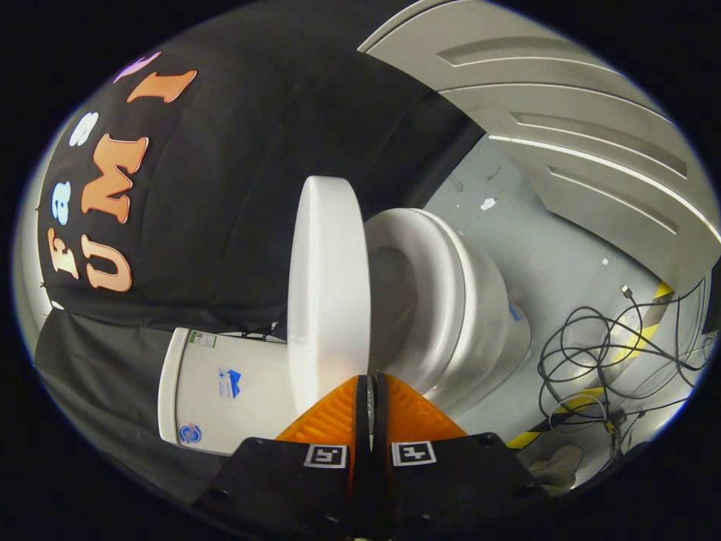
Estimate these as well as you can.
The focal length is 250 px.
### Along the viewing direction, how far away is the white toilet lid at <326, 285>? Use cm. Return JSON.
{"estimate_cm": 13.8}

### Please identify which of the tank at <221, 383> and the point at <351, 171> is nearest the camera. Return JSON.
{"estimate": "tank at <221, 383>"}

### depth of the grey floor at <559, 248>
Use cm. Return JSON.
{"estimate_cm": 46.5}

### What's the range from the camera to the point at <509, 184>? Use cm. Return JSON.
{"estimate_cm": 63.4}

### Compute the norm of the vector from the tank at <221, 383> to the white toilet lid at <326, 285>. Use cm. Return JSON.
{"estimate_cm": 48.1}

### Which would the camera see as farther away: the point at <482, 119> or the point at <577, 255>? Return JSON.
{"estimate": "point at <577, 255>"}

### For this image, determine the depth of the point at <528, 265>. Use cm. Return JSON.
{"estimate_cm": 53.9}

